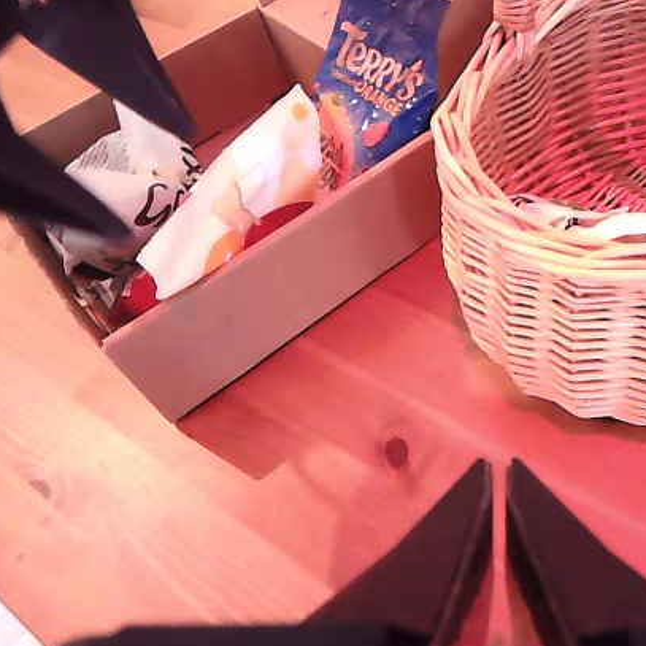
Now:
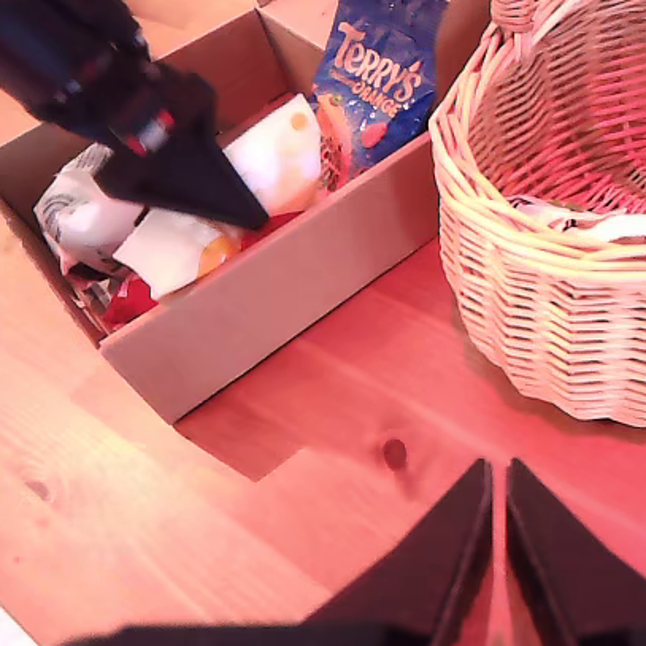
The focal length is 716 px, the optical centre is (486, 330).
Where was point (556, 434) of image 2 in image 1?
[557, 432]
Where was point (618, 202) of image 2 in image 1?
[619, 201]
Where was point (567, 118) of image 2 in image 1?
[569, 117]
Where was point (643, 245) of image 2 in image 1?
[645, 243]
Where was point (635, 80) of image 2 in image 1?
[637, 79]
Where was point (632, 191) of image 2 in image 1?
[634, 190]
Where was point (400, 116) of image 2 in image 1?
[402, 115]
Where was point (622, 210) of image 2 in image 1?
[624, 208]
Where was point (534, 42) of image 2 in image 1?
[536, 41]
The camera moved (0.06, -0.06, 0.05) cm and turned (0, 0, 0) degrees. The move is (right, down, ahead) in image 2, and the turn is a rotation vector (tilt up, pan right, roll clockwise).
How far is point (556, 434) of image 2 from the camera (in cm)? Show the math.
Match in image 1: (557, 432)
Lens distortion: small
Corrected for the turn = (557, 432) rotated by (0, 0, 0) degrees = (557, 432)
Parallax in y = 432 - 434 = -2 px, too small to triangulate
Depth by eye ≈ 33.5 cm
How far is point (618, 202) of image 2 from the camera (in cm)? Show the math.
Match in image 1: (619, 201)
Lens distortion: small
Corrected for the turn = (619, 201) rotated by (0, 0, 0) degrees = (619, 201)
Parallax in x = 619 - 618 = 1 px, too small to triangulate
Depth by eye ≈ 40.3 cm
